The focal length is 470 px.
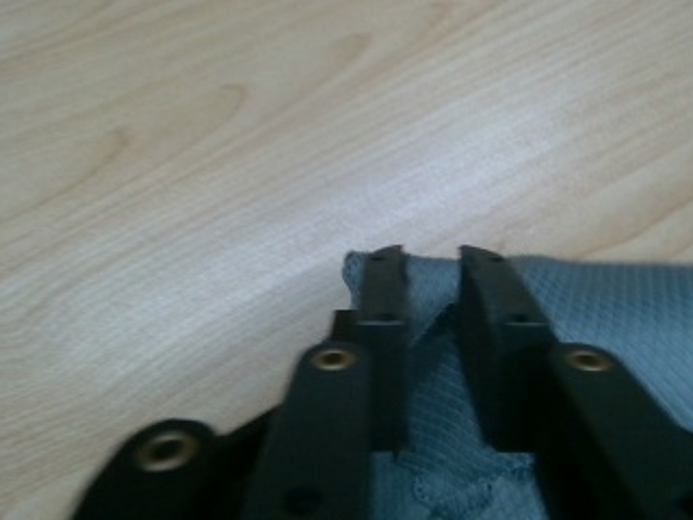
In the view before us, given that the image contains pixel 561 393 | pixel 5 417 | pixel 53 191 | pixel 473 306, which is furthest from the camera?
pixel 53 191

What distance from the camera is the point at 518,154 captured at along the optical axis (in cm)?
15.8

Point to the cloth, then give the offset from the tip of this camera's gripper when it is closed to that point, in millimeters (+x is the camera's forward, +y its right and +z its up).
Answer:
(661, 326), offset (9, 67, -11)

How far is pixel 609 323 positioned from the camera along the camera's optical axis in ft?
0.394

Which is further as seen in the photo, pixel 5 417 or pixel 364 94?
pixel 364 94

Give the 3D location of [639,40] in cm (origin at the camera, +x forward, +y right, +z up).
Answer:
(17.4, 11.5, 8.6)

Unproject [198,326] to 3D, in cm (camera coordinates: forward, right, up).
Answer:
(14.3, -4.3, -2.0)

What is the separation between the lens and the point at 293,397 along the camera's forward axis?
6.4 cm

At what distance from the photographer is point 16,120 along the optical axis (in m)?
0.167

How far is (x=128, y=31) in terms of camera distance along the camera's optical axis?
17.9 cm

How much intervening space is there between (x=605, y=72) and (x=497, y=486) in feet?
0.499

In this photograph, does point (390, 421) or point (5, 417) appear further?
point (5, 417)

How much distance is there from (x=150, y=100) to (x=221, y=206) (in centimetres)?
5.0

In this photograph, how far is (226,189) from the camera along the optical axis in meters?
0.157

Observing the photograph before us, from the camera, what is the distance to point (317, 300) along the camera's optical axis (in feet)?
0.472

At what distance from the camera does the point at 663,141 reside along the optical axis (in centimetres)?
15.9

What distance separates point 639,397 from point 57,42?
0.689 feet

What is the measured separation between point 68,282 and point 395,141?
0.112 meters
